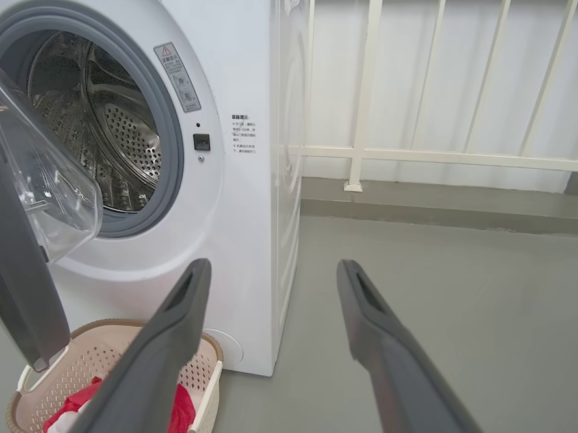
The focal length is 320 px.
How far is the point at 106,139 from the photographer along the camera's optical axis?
2.383 ft

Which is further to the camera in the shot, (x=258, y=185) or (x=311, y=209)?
(x=311, y=209)

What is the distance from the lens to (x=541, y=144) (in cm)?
117.4

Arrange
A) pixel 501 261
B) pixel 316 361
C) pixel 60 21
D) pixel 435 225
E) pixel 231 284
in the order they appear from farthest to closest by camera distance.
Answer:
1. pixel 435 225
2. pixel 501 261
3. pixel 316 361
4. pixel 231 284
5. pixel 60 21

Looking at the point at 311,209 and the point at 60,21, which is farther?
the point at 311,209

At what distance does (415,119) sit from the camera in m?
1.184

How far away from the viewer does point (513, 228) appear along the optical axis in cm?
115.9

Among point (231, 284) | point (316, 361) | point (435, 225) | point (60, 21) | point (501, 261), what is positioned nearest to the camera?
point (60, 21)

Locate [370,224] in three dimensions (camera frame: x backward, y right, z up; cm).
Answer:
(-116.9, 28.4, -3.1)

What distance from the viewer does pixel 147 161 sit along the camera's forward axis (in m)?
0.755

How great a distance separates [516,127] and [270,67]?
45.25 inches

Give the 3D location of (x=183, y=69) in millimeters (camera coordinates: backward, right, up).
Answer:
(-368, -126, 174)

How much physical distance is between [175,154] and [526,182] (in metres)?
1.402

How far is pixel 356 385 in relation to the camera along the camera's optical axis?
23.28 inches

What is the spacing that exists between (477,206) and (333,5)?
2.774 ft

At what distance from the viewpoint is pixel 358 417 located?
539 millimetres

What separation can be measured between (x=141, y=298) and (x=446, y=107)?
3.736ft

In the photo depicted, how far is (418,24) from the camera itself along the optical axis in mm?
1048

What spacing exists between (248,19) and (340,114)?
0.894m

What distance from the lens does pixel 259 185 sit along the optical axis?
40.7cm

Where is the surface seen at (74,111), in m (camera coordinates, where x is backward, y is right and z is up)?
(-0.649, -0.465, 0.227)

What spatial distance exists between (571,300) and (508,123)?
0.628 metres

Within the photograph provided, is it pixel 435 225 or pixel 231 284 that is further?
pixel 435 225
